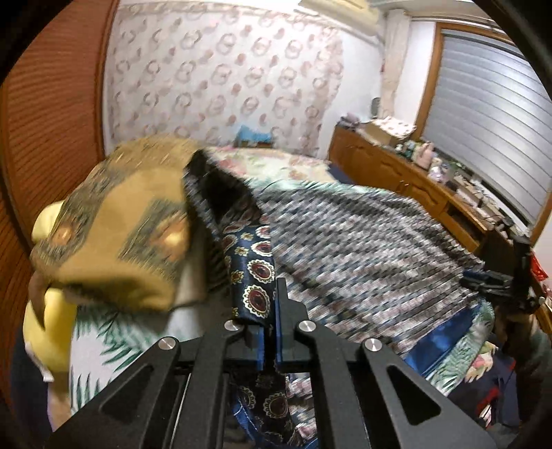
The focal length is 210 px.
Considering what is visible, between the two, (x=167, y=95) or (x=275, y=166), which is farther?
(x=167, y=95)

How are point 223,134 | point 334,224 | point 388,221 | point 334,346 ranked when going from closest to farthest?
point 334,346, point 334,224, point 388,221, point 223,134

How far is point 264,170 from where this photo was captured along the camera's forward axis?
1.13 m

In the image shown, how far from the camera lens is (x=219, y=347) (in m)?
0.07

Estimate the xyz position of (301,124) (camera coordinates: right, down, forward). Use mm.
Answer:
(309, -1052, 1905)

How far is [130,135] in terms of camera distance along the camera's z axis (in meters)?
1.53

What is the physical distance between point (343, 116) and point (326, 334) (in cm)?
236.0

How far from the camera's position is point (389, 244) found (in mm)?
343

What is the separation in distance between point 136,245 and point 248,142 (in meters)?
1.77

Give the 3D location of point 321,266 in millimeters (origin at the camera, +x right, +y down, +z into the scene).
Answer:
(65, 44, 268)

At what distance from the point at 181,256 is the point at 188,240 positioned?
0.02 meters

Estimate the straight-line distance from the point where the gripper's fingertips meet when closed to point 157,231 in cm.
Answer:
13.1

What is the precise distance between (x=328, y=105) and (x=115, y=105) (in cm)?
205.9

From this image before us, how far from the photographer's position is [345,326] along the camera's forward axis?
20.2 cm

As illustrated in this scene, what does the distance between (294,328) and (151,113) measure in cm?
206.7

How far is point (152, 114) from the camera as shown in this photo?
1.49 metres

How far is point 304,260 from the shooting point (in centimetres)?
26.9

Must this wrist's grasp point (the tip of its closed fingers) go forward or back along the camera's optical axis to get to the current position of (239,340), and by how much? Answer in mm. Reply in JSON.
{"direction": "back", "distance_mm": 54}

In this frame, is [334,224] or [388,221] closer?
[334,224]

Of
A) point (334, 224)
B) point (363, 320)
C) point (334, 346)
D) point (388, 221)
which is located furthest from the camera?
point (388, 221)

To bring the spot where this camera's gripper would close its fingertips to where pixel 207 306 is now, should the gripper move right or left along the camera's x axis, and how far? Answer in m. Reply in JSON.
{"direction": "left", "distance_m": 0.061}

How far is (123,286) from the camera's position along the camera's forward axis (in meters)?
0.14

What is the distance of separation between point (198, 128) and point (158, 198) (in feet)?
5.92

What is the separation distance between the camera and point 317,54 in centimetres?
145.8

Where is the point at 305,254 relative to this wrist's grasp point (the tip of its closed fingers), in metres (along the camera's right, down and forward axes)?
(0.046, -0.005, 0.149)

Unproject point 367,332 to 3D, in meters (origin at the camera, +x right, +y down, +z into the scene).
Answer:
(0.106, 0.110, 0.198)

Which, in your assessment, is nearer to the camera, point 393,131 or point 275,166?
point 275,166
